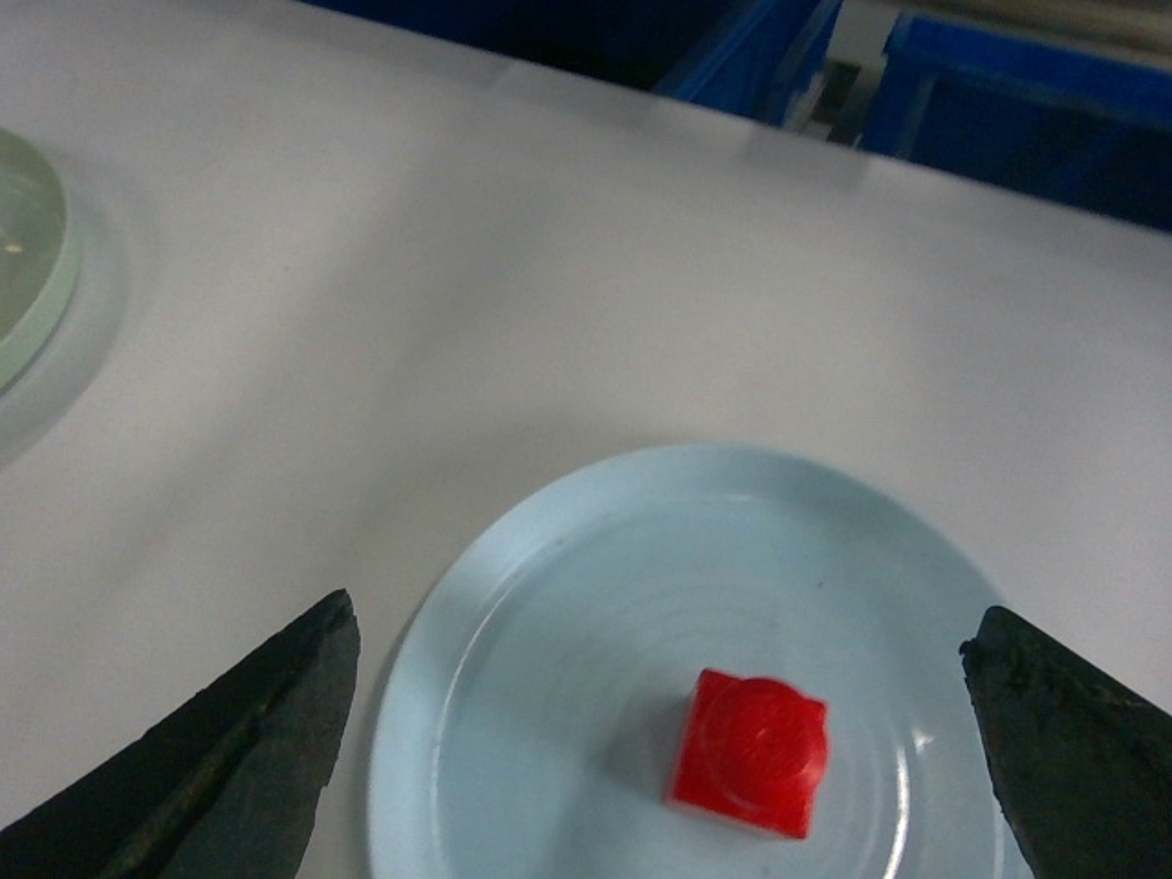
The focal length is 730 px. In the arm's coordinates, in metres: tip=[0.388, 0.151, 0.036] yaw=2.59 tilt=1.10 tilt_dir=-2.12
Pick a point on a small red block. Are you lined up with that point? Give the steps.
Small red block: at (749, 751)
Going straight down, the gripper lands at: (634, 765)
Gap right in the image ≈ 0.022 m
Gap up in the image ≈ -0.005 m
Image right, in the arm's axes = (cos(yaw), sin(yaw)) = (cos(2.59), sin(2.59)) = (-0.852, 0.524)
Image up, in the arm's axes = (-sin(yaw), cos(yaw)) = (-0.524, -0.852)
Move = gap right · image right + gap up · image up = 0.022 · (-0.852, 0.524) + (-0.005) · (-0.524, -0.852) = (-0.016, 0.016) m
Goal = tip + move = (0.388, 0.151) + (-0.016, 0.016) = (0.372, 0.167) m
Distance to move = √((-0.016)² + 0.016²) = 0.023 m
Lined up (within 0.02 m)? 0.023 ≥ 0.02, so no
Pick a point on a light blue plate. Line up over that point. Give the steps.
Light blue plate: at (605, 625)
Going straight down, the gripper lands at: (634, 765)
Gap right in the image ≈ -0.009 m
Gap up in the image ≈ 0.039 m
Image right, in the arm's axes = (cos(yaw), sin(yaw)) = (cos(2.59), sin(2.59)) = (-0.852, 0.524)
Image up, in the arm's axes = (-sin(yaw), cos(yaw)) = (-0.524, -0.852)
Move = gap right · image right + gap up · image up = -0.009 · (-0.852, 0.524) + 0.039 · (-0.524, -0.852) = (-0.013, -0.038) m
Goal = tip + move = (0.388, 0.151) + (-0.013, -0.038) = (0.375, 0.113) m
Distance to move = √((-0.013)² + (-0.038)²) = 0.040 m
Lined up before the move (within 0.02 m)? 0.040 ≥ 0.02, so no
